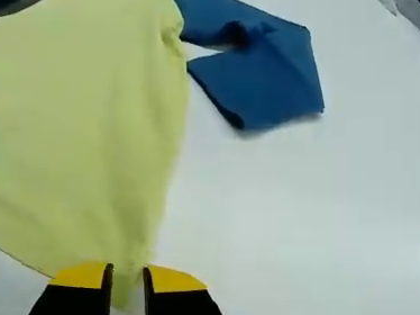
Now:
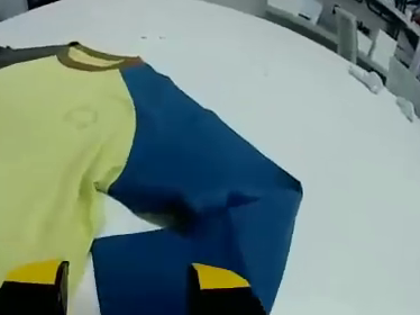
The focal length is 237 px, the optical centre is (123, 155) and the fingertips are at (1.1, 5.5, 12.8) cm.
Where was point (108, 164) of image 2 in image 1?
[172, 23]
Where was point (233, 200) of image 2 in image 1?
[265, 28]
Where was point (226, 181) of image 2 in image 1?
[256, 18]
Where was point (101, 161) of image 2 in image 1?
[166, 23]
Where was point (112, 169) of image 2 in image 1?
[177, 24]
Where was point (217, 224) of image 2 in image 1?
[261, 44]
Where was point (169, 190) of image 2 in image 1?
[224, 24]
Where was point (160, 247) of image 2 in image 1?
[233, 60]
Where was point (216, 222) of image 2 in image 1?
[259, 42]
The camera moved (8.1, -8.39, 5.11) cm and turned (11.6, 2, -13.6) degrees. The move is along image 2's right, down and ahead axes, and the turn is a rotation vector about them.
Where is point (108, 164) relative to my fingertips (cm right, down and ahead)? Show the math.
Match in image 1: (172, 23)
Lens distortion: too large to triangulate
Depth by eye ≈ 19.1 cm
Right of the camera = (x − centre x) × depth ÷ focal length = (108 − 123) × 19.1 ÷ 237 = -1.2 cm
Down from the camera = (y − centre y) × depth ÷ focal length = (164 − 155) × 19.1 ÷ 237 = 0.7 cm
Offset = (right, down, depth) − fingertips = (-1.2, 0.7, 19.1) − (1.1, 5.5, 12.8) = (-2.3, -4.8, 6.3) cm
Between the fingers? no
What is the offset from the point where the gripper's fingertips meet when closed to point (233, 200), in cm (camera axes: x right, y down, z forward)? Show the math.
Match in image 1: (265, 28)
Lens distortion: too large to triangulate
Depth by eye ≈ 15.6 cm
Right of the camera ≈ 7.9 cm
Down from the camera ≈ 3.3 cm
Offset = (right, down, depth) − fingertips = (7.9, 3.3, 15.6) − (1.1, 5.5, 12.8) = (6.8, -2.2, 2.8) cm
Between the fingers? no
